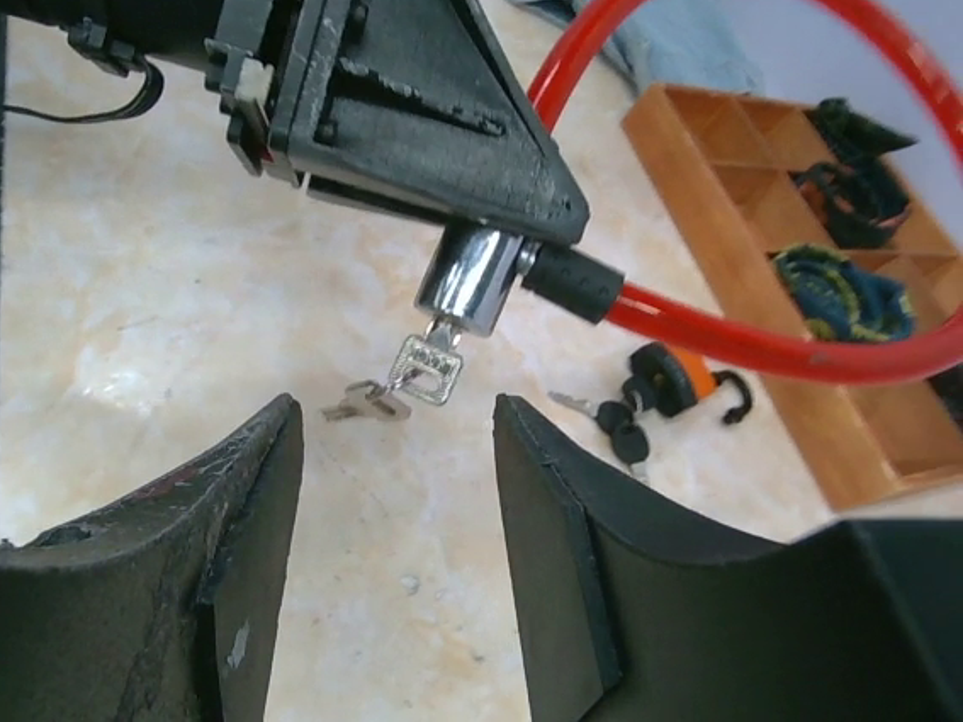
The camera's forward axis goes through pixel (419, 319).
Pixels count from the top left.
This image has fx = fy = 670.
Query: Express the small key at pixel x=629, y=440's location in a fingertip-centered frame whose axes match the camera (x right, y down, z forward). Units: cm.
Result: (12.4, 4.9, 23.1)
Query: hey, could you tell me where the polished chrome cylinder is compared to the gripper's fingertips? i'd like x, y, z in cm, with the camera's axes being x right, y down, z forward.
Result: (1.7, -2.9, 3.5)
